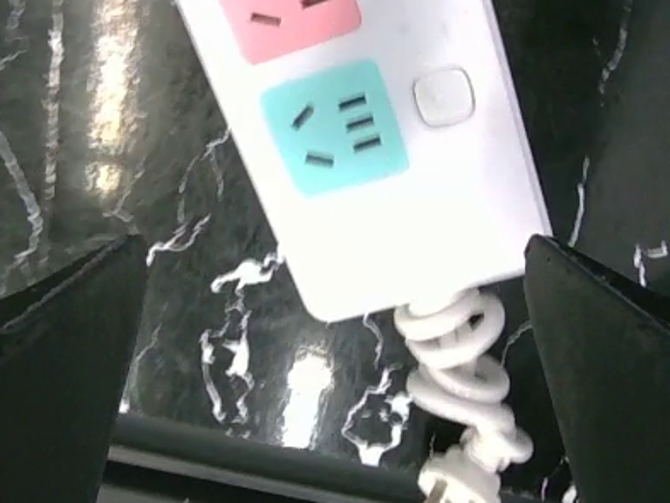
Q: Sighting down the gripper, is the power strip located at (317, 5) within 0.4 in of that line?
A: No.
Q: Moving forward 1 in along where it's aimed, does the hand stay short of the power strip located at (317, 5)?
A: Yes.
